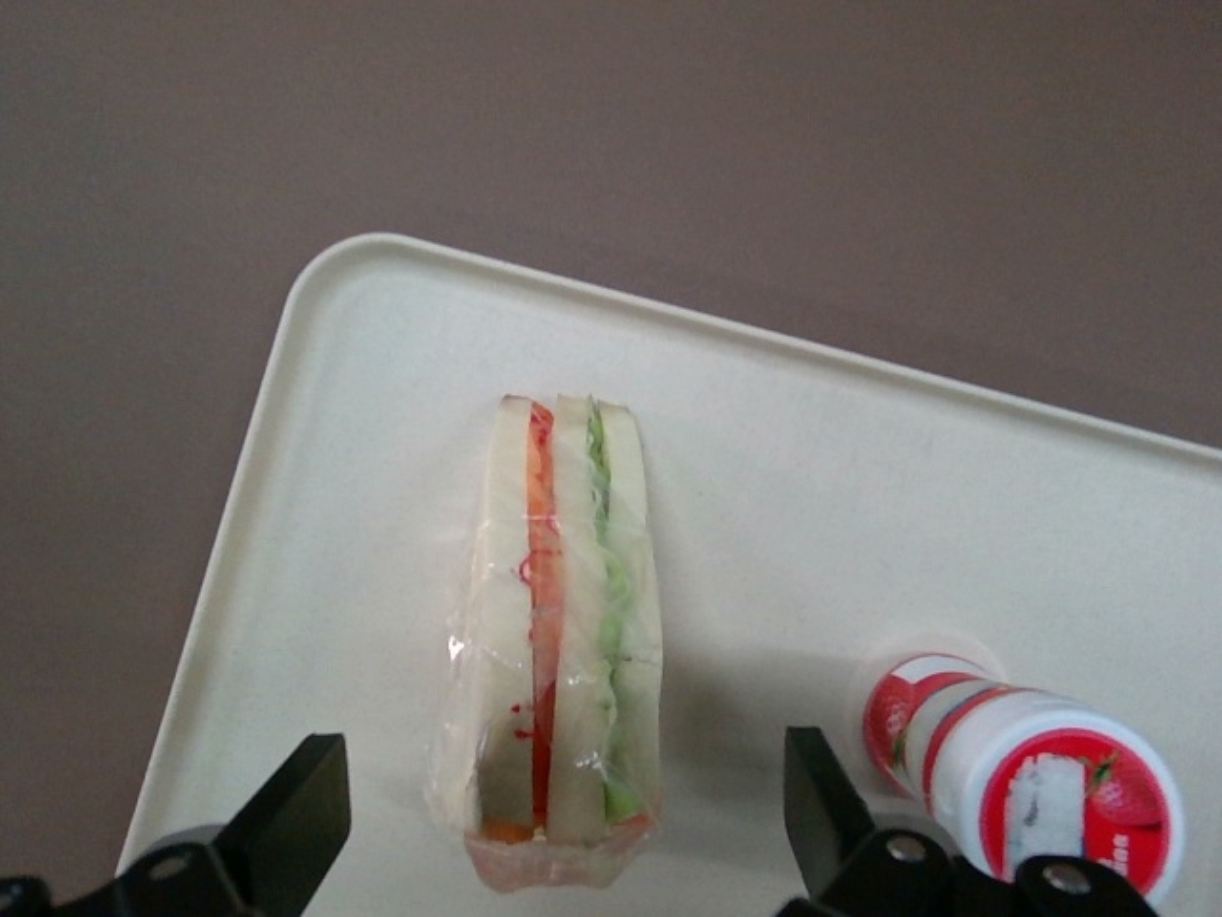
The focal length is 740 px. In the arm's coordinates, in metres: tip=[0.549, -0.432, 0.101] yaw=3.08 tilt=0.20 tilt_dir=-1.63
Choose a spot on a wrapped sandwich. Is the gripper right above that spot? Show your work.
Wrapped sandwich: pixel (554, 648)
Going straight down, the gripper lands at: (563, 702)
Offset right in the picture ≈ -0.002 m
Offset up in the picture ≈ 0.011 m
Picture right, in the arm's axes = (cos(yaw), sin(yaw)) = (cos(3.08), sin(3.08)) = (-0.998, 0.062)
Picture up, in the arm's axes = (-sin(yaw), cos(yaw)) = (-0.062, -0.998)
Move = offset right * picture right + offset up * picture up = -0.002 * (-0.998, 0.062) + 0.011 * (-0.062, -0.998) = (0.001, -0.011) m
Target = tip + move = (0.549, -0.432) + (0.001, -0.011) = (0.550, -0.443) m
Distance to move = sqrt(0.001^2 + (-0.011)^2) = 0.011 m
Lined up (within 0.02 m)? 0.011 < 0.02, so yes
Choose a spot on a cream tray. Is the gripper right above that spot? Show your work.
Cream tray: pixel (365, 365)
Going straight down, the gripper lands at: (563, 702)
Offset right in the picture ≈ -0.076 m
Offset up in the picture ≈ 0.095 m
Picture right, in the arm's axes = (cos(yaw), sin(yaw)) = (cos(3.08), sin(3.08)) = (-0.998, 0.062)
Picture up, in the arm's axes = (-sin(yaw), cos(yaw)) = (-0.062, -0.998)
Move = offset right * picture right + offset up * picture up = -0.076 * (-0.998, 0.062) + 0.095 * (-0.062, -0.998) = (0.070, -0.100) m
Target = tip + move = (0.549, -0.432) + (0.070, -0.100) = (0.619, -0.532) m
Distance to move = sqrt(0.070^2 + (-0.100)^2) = 0.122 m
Lined up (within 0.02 m)? 0.122 >= 0.02, so no
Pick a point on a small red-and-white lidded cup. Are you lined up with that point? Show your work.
Small red-and-white lidded cup: pixel (1032, 784)
Going straight down, the gripper lands at: (563, 702)
Offset right in the picture ≈ 0.111 m
Offset up in the picture ≈ -0.024 m
Picture right, in the arm's axes = (cos(yaw), sin(yaw)) = (cos(3.08), sin(3.08)) = (-0.998, 0.062)
Picture up, in the arm's axes = (-sin(yaw), cos(yaw)) = (-0.062, -0.998)
Move = offset right * picture right + offset up * picture up = 0.111 * (-0.998, 0.062) + (-0.024) * (-0.062, -0.998) = (-0.109, 0.031) m
Target = tip + move = (0.549, -0.432) + (-0.109, 0.031) = (0.440, -0.401) m
Distance to move = sqrt((-0.109)^2 + 0.031^2) = 0.113 m
Lined up (within 0.02 m)? 0.113 >= 0.02, so no
